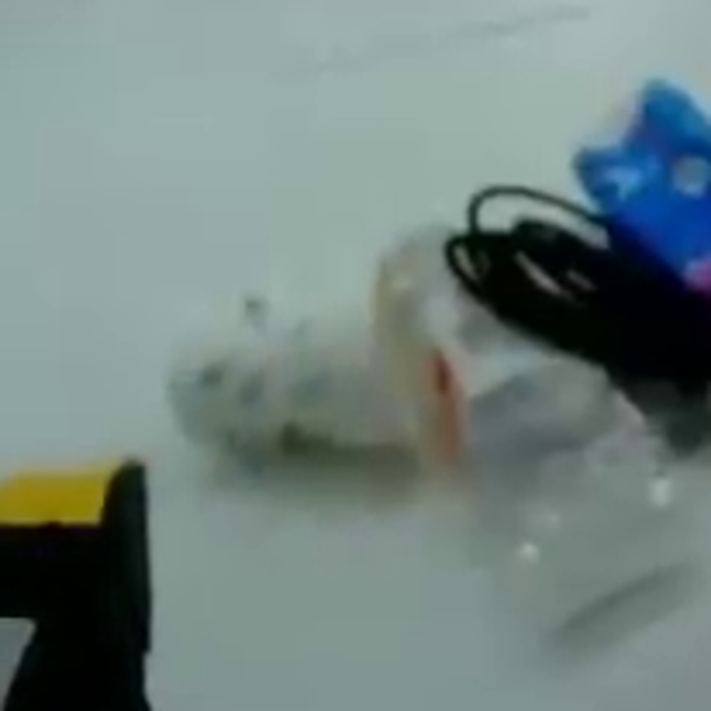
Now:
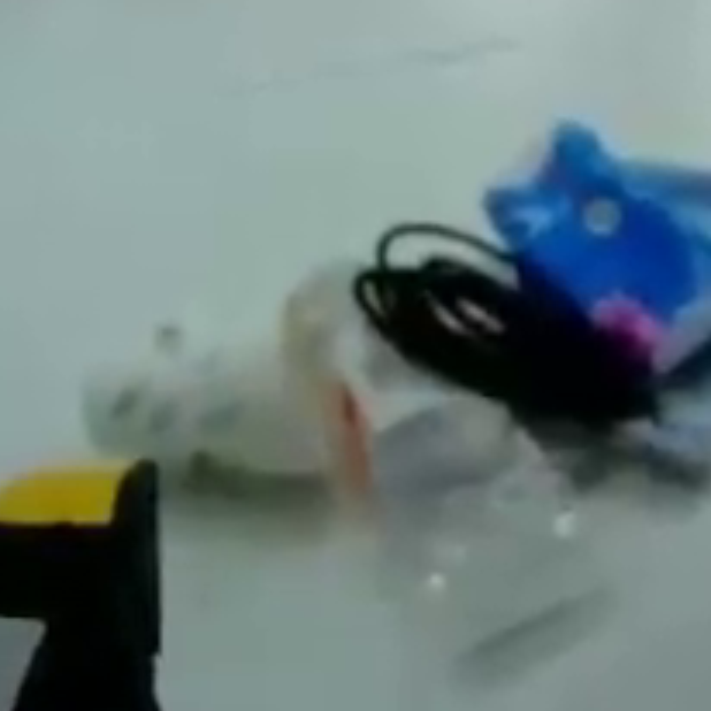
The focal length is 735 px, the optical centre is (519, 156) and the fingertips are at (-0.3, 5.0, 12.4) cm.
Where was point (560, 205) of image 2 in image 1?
[650, 165]
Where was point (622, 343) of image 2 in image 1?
out of view
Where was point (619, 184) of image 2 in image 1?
[710, 142]
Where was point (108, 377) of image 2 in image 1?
[193, 351]
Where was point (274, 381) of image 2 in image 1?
[363, 350]
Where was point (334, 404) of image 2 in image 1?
[425, 371]
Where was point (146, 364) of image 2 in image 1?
[232, 336]
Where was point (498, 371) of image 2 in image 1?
[594, 332]
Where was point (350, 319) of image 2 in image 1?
[441, 284]
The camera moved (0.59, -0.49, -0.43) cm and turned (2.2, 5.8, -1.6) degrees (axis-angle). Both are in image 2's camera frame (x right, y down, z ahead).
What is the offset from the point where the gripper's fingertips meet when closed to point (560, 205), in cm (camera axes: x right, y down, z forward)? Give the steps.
Same point in image 1: (650, 165)
Lens distortion: too large to triangulate
Estimated depth ≈ 37.4 cm
Right of the camera = (x - centre x) * depth / focal length = (560 - 519) * 37.4 / 735 = 2.1 cm
Down from the camera = (y - centre y) * depth / focal length = (205 - 156) * 37.4 / 735 = 2.5 cm
From the fingertips = (right, down, depth) - fingertips = (2.1, 2.5, 37.4) - (-0.3, 5.0, 12.4) = (2.4, -2.5, 25.0) cm
Between the fingers? no
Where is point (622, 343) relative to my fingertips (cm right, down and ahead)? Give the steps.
Same point in image 1: out of view, so can't triangulate
Estimated depth ≈ 29.3 cm
Right of the camera ≈ 4.3 cm
Down from the camera ≈ 7.7 cm
From the fingertips = (right, down, depth) - fingertips = (4.3, 7.7, 29.3) - (-0.3, 5.0, 12.4) = (4.6, 2.7, 16.9) cm
Between the fingers? no
